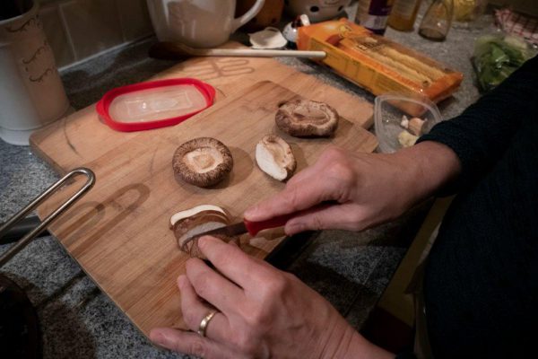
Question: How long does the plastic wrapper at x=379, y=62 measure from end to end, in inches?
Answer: 8.9 inches

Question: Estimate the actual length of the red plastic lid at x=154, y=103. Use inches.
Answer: 5.6 inches

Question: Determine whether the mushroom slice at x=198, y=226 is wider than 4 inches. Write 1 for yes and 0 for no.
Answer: 0

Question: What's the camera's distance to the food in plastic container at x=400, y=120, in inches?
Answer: 25.8 inches

